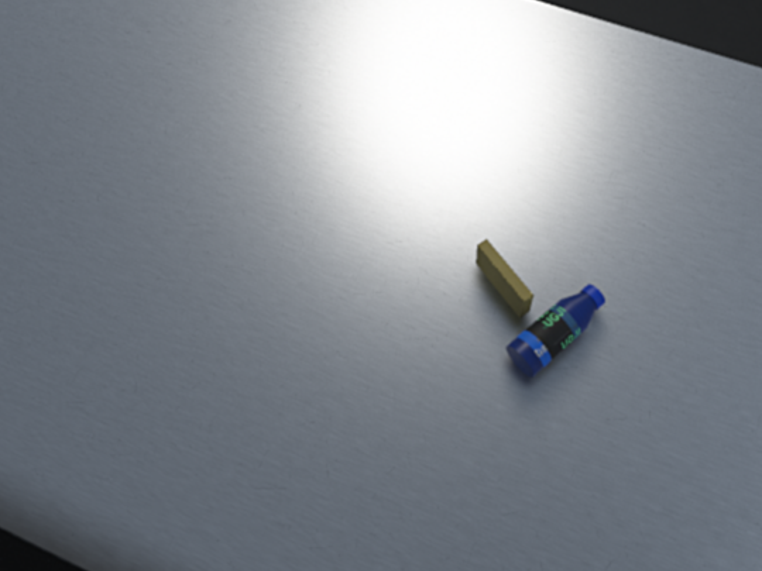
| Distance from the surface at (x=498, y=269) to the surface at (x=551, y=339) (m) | 0.100 |
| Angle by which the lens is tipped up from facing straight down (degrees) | 24 |
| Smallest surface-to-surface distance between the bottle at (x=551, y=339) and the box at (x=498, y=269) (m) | 0.018 |
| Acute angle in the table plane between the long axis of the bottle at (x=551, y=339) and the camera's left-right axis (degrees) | 39 |
